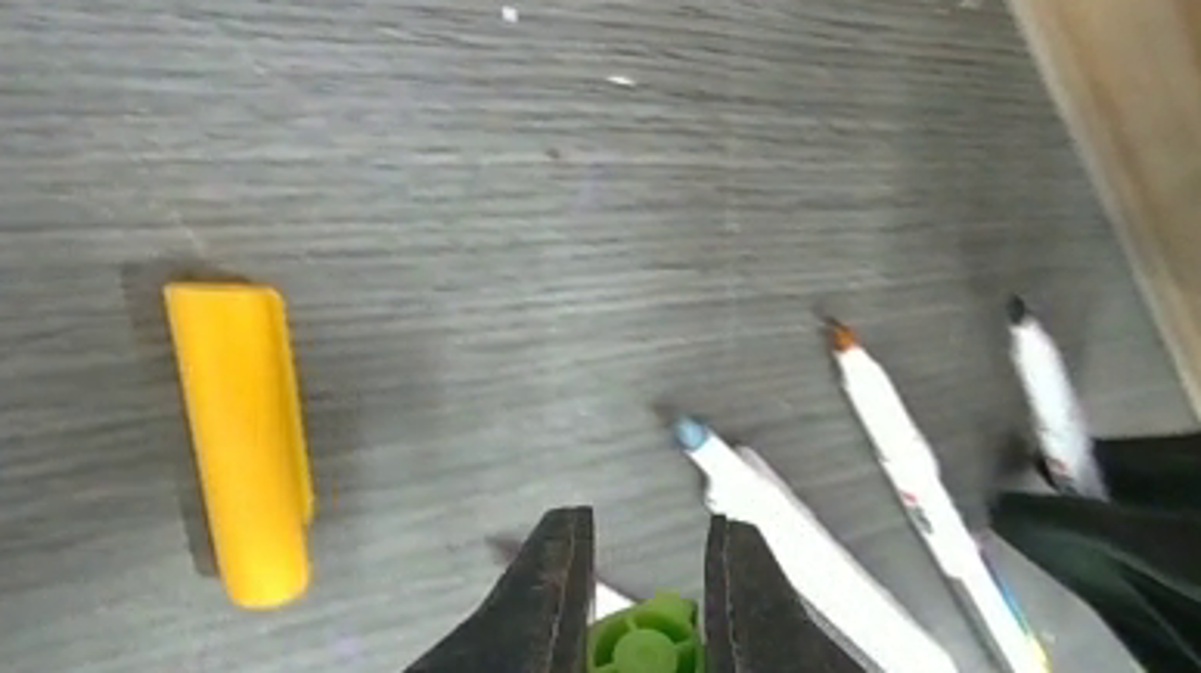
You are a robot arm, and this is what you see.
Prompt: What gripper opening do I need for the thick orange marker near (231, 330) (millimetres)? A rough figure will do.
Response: Maybe 12 mm.

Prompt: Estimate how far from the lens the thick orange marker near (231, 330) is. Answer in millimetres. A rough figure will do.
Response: Looks like 139 mm.

